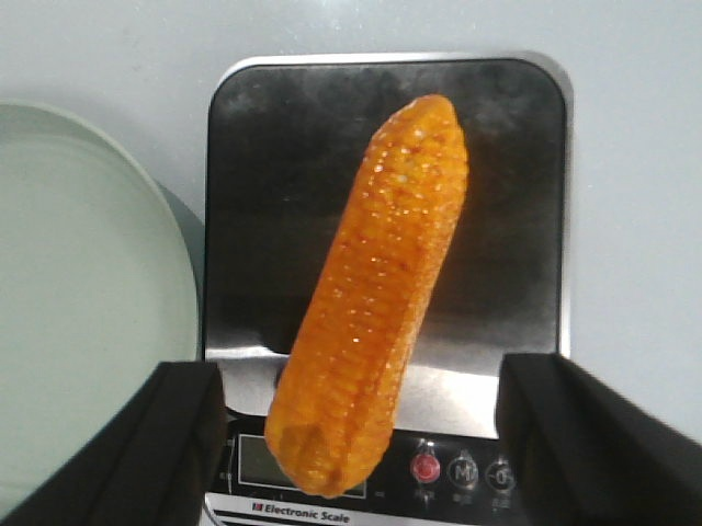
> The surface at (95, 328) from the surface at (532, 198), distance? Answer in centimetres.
20.7 centimetres
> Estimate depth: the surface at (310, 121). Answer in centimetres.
21.2 centimetres
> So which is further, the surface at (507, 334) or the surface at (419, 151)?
the surface at (507, 334)
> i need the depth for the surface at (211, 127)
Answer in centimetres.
21.9 centimetres
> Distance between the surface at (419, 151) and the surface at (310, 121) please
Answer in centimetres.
6.0 centimetres
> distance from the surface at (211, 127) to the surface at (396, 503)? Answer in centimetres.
17.0 centimetres
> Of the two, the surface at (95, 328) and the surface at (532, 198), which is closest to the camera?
the surface at (532, 198)
